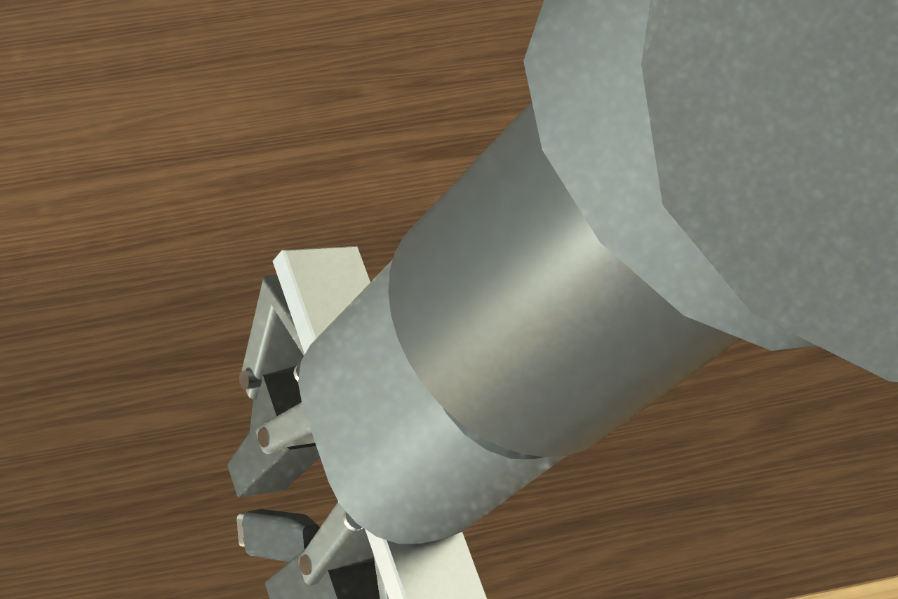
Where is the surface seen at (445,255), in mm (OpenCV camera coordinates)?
(-1, -8, 278)

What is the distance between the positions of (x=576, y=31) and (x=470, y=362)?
68 millimetres

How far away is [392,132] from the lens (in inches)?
79.96

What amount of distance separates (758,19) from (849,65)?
12mm

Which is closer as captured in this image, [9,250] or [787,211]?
[787,211]

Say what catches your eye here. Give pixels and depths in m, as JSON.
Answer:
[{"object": "plug", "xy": [275, 534], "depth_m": 0.377}]

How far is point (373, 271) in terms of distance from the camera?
1.860 meters

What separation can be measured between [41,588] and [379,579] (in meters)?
1.305

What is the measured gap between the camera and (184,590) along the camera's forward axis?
5.111 ft

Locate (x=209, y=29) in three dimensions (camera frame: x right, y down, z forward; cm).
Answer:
(-33.1, -37.3, 217.6)

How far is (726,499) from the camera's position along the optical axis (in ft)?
5.367

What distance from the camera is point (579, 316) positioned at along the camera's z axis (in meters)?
0.259

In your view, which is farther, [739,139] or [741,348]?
[741,348]

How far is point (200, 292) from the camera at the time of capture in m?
1.835

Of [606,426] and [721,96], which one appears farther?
[606,426]

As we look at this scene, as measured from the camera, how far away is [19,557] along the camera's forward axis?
1583 mm

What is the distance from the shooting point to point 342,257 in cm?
36.1
